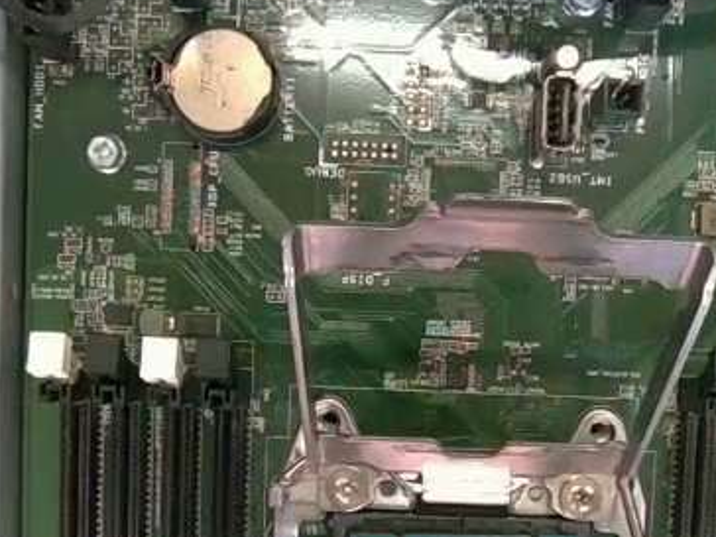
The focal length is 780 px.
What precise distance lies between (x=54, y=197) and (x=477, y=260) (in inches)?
3.44

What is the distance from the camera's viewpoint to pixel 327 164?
0.163 m

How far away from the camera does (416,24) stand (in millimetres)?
164

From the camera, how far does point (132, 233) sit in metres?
0.165

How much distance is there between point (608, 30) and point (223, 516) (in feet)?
0.416

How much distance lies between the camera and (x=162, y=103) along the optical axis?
0.538ft

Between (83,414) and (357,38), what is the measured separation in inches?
3.71

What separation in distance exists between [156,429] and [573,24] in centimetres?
11.8

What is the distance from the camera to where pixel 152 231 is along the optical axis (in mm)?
165

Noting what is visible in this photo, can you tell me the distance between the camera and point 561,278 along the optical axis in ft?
0.520

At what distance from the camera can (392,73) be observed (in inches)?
6.45

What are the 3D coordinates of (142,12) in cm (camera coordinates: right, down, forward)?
(-4.3, -5.1, 16.8)

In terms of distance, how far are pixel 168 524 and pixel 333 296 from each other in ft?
0.190

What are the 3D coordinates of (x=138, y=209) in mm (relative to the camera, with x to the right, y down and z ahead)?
(-44, -12, 165)

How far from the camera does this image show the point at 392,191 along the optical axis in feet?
0.532

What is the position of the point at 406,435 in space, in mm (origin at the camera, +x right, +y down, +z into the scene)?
(10, 34, 158)

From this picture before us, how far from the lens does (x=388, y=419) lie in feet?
0.521

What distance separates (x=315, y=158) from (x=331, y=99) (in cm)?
1.2
